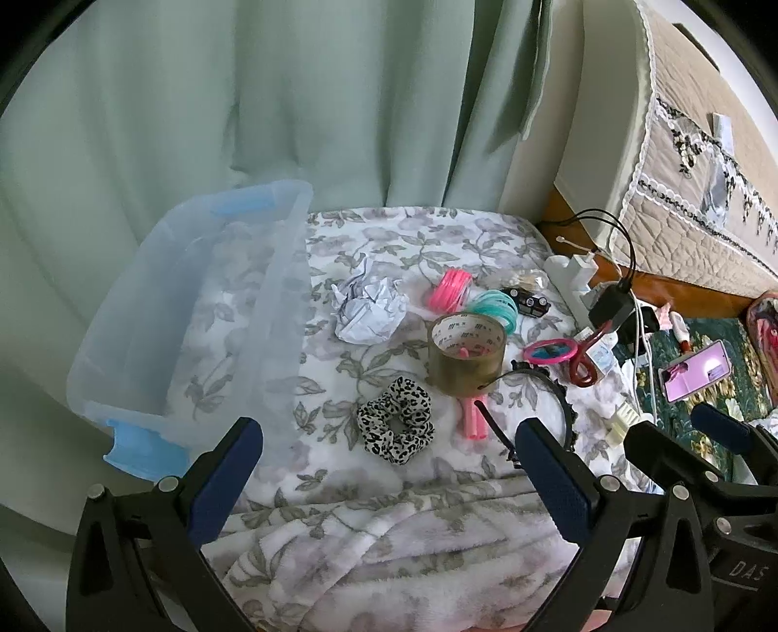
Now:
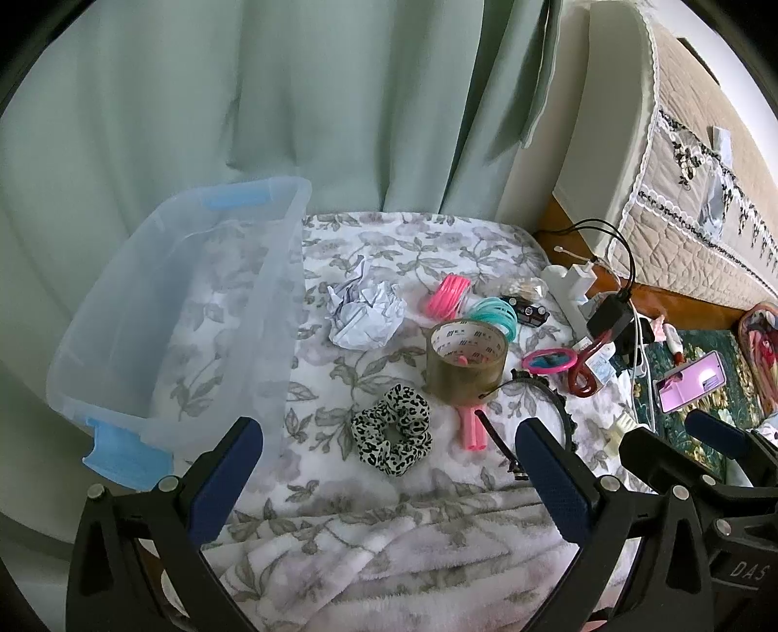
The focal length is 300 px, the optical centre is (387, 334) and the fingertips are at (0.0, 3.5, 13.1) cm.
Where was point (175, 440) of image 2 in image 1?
[190, 436]
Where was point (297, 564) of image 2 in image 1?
[305, 549]
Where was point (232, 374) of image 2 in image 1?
[242, 372]
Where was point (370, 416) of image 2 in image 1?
[375, 407]
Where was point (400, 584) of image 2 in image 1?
[402, 567]
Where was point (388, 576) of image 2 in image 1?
[390, 559]
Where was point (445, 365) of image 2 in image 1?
[446, 358]
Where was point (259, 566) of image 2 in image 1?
[270, 551]
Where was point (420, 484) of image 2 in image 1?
[422, 473]
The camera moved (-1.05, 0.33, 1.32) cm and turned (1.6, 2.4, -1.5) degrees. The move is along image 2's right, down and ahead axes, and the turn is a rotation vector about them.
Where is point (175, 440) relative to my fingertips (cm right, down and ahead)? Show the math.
In image 1: (190, 436)
Lens distortion: too large to triangulate
Depth by eye ≈ 11.7 cm
Right of the camera ≈ -10.8 cm
Down from the camera ≈ 5.4 cm
Offset = (right, down, depth) - fingertips = (-10.8, 5.4, 11.7) - (0.0, 3.5, 13.1) = (-10.8, 1.9, -1.4) cm
If I closed now, would that point be between the fingertips? no
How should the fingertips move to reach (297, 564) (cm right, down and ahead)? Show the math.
In image 1: (305, 549)
Lens distortion: too large to triangulate
Depth by eye ≈ 16.1 cm
Right of the camera ≈ -6.5 cm
Down from the camera ≈ 16.6 cm
Offset = (right, down, depth) - fingertips = (-6.5, 16.6, 16.1) - (0.0, 3.5, 13.1) = (-6.5, 13.1, 3.0) cm
If I closed now, would that point be between the fingertips? no
